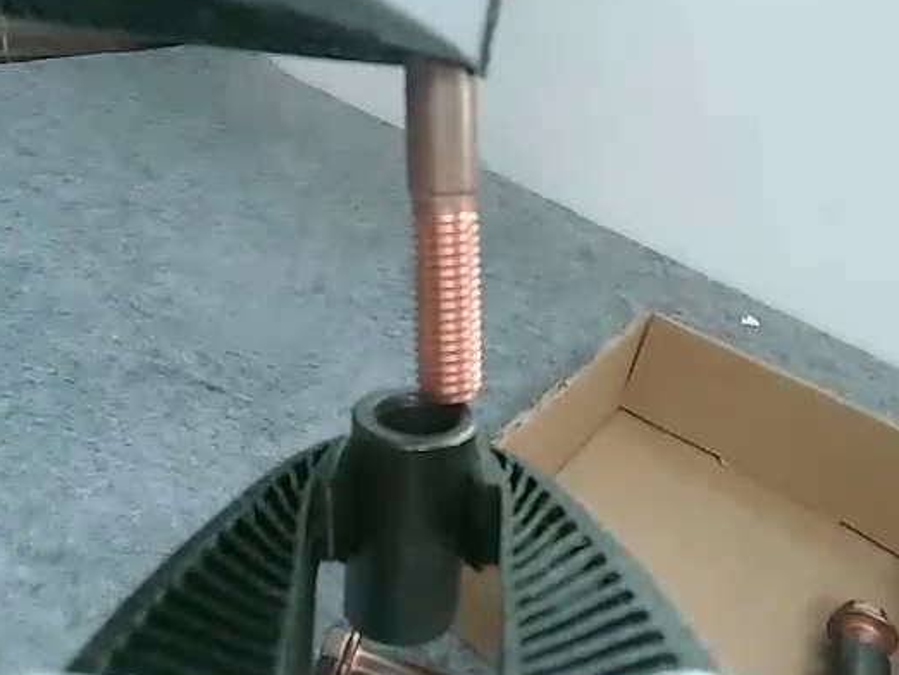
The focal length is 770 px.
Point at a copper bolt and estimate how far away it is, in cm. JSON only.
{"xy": [441, 92], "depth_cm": 10.8}
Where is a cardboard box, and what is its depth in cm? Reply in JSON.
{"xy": [770, 505], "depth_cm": 31.8}
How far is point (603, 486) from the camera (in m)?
0.310
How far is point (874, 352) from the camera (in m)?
0.445
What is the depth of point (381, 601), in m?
0.118
